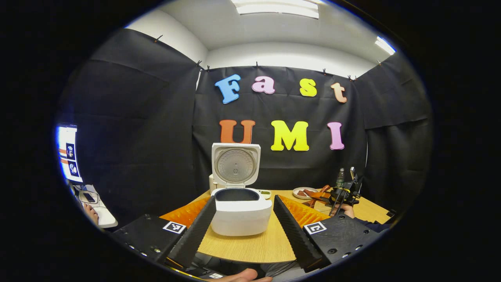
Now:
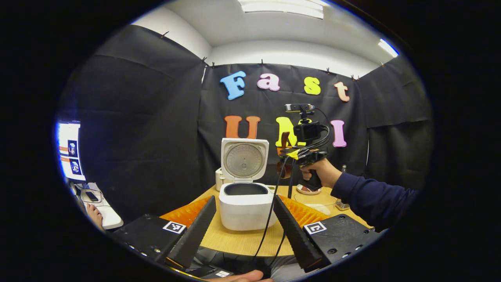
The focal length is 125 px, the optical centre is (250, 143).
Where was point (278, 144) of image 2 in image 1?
[274, 148]
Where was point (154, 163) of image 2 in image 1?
[148, 167]
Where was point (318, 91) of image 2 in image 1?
[314, 93]
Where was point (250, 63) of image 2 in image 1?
[245, 66]
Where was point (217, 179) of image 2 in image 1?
[211, 184]
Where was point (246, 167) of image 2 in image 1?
[238, 172]
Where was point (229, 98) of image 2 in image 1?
[224, 102]
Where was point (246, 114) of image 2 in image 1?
[241, 118]
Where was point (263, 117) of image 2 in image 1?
[258, 121]
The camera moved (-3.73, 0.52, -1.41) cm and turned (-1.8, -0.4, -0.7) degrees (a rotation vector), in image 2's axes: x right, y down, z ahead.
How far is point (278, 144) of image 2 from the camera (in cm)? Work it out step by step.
Match in image 1: (274, 148)
Lens distortion: small
Corrected for the turn = (274, 148) rotated by (1.8, 0.4, 0.7) degrees = (275, 144)
Disparity in x = 275 - 278 = -3 px, too small to triangulate
Estimated depth: about 107.4 cm
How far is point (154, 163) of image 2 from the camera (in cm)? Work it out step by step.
Match in image 1: (148, 167)
Lens distortion: too large to triangulate
Estimated depth: about 64.4 cm
